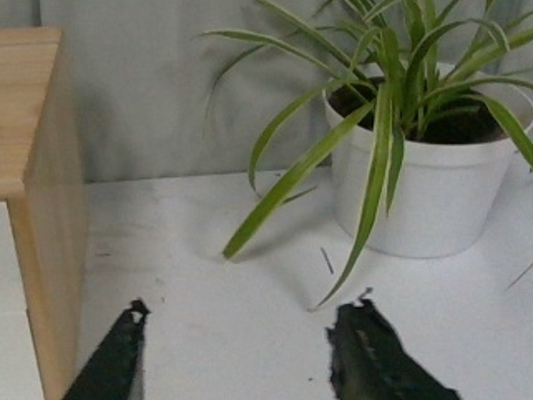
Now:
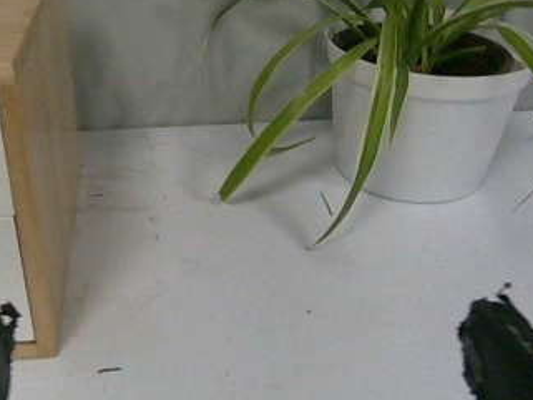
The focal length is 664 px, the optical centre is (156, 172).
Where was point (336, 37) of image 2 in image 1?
[333, 96]
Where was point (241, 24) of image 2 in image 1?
[241, 80]
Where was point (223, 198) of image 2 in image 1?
[227, 257]
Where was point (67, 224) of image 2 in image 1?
[76, 293]
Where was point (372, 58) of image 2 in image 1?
[369, 125]
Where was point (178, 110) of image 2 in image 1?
[181, 162]
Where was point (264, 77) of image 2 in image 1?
[265, 139]
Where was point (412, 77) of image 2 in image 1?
[407, 145]
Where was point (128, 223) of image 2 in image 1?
[135, 284]
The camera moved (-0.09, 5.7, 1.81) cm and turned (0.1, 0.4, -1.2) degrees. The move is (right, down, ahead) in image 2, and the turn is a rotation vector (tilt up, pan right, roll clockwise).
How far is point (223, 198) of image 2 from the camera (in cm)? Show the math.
Same point in image 1: (227, 257)
Lens distortion: small
Without the rotation = (227, 257) rotated by (-0.1, -0.4, 1.2) degrees = (221, 260)
Shift in y = 260 - 198 = 62 px
Pixels from centre = 260 - 172 = 88 px
Depth = (focal length * move down - pixels from centre * move ahead) / shift = (664 * 5.7 - 88 * 1.81) / 62 = (3784.8 - 159.28) / 62 = 3625.52 / 62 = 58.5 cm
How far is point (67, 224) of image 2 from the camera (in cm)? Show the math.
Same point in image 1: (76, 293)
Lens distortion: small
Without the rotation = (76, 293) rotated by (-0.1, -0.4, 1.2) degrees = (69, 293)
Shift in y = 293 - 224 = 69 px
Pixels from centre = 293 - 172 = 121 px
Depth = (focal length * move down - pixels from centre * move ahead) / shift = (664 * 5.7 - 121 * 1.81) / 69 = (3784.8 - 219.01) / 69 = 3565.79 / 69 = 51.7 cm
